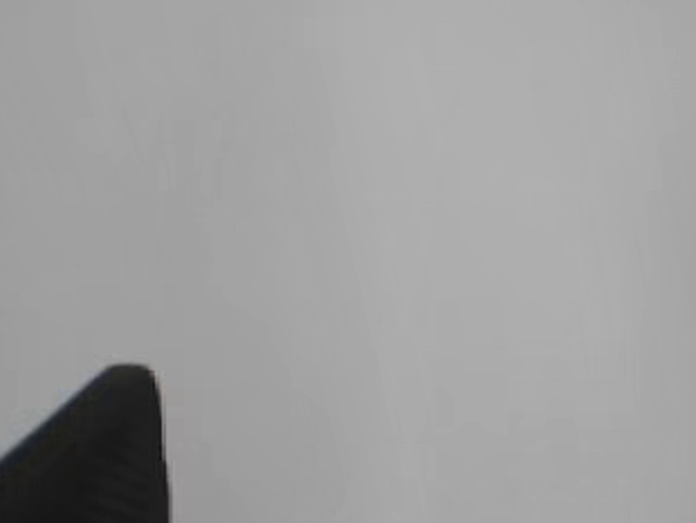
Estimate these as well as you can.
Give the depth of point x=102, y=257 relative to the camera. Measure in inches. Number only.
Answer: 17.7
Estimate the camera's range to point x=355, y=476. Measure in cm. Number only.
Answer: 38.8
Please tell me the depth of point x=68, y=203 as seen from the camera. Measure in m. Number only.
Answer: 0.465
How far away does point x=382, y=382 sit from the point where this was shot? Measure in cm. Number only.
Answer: 40.7
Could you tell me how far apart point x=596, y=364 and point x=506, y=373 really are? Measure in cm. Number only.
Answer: 3.3
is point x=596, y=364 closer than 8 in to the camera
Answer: no
